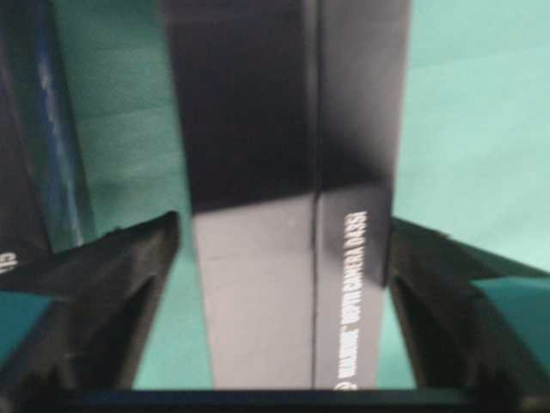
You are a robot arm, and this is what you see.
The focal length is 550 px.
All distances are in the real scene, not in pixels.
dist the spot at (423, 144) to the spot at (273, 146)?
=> 14.3 cm
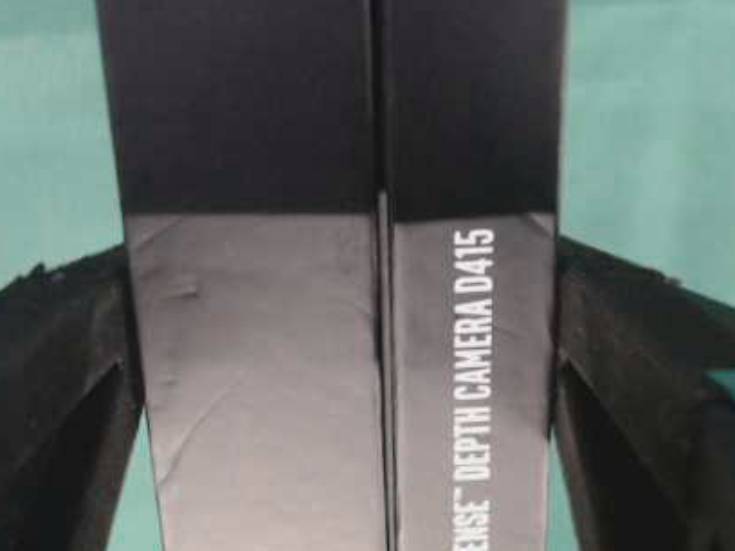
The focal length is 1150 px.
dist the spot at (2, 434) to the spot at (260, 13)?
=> 5.2 cm
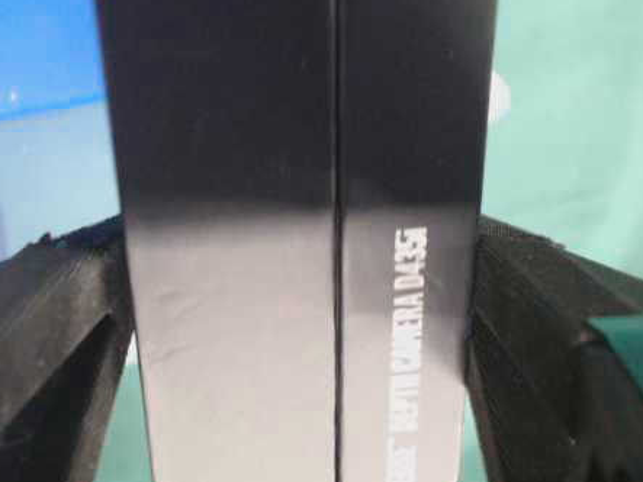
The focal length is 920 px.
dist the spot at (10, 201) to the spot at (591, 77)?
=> 29.6 cm
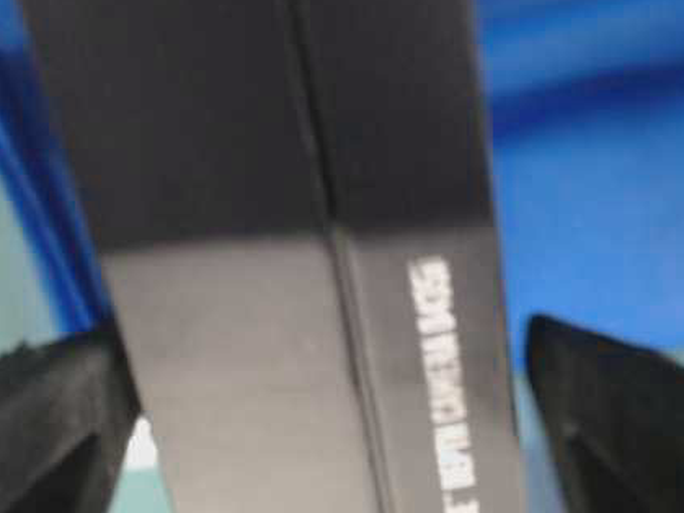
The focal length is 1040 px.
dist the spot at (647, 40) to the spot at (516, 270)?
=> 5.6 cm
